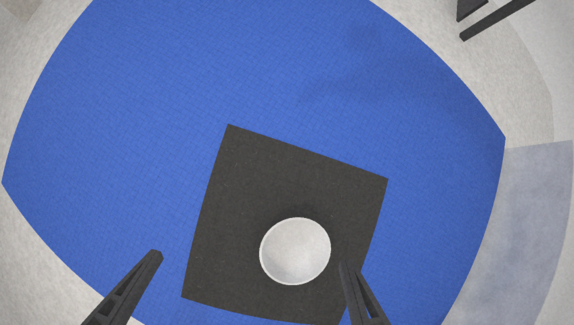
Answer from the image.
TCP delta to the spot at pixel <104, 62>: left: 28 cm / up: 13 cm / forward: 23 cm
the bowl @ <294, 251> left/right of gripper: right
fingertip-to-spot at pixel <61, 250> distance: 41 cm
